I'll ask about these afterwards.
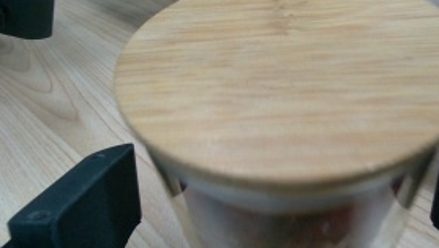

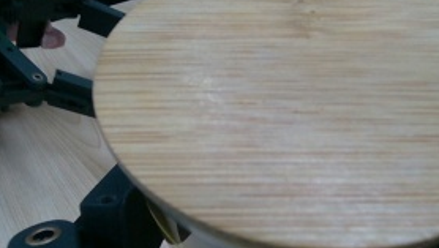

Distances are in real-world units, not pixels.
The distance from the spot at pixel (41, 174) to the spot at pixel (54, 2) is 11.9 cm.
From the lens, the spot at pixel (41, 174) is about 25.2 cm away.
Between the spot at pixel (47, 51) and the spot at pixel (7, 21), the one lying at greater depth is the spot at pixel (47, 51).
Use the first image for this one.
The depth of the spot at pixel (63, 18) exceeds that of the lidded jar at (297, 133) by 25.3 cm.
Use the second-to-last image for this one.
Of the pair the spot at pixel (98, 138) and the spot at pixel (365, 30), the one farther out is the spot at pixel (98, 138).
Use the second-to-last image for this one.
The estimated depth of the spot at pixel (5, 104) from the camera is 22.2 cm.
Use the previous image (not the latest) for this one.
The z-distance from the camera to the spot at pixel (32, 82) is 23.6 cm.
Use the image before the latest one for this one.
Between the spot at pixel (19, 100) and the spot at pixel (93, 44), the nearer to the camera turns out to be the spot at pixel (19, 100).
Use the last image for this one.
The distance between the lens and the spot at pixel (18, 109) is 31.6 cm.
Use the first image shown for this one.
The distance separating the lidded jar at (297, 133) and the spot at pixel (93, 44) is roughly 24.1 cm.
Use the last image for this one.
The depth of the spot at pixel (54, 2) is 24.8 cm.
